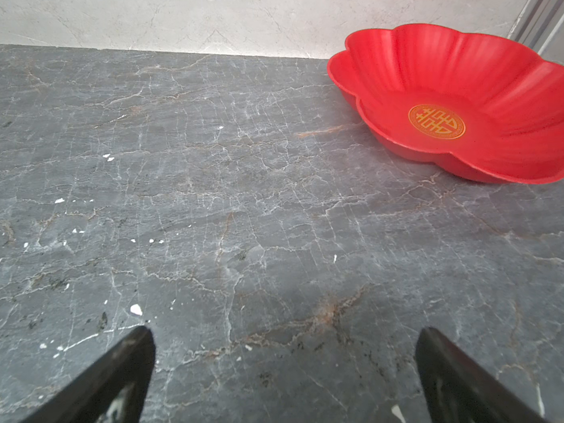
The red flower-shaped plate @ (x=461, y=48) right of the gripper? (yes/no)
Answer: Yes
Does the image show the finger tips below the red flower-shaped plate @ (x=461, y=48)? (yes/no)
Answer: Yes
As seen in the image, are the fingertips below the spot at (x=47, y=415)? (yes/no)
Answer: No
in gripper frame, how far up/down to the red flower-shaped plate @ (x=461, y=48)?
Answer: Up 7.8 centimetres
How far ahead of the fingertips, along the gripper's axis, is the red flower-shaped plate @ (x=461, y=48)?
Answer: 30.4 centimetres
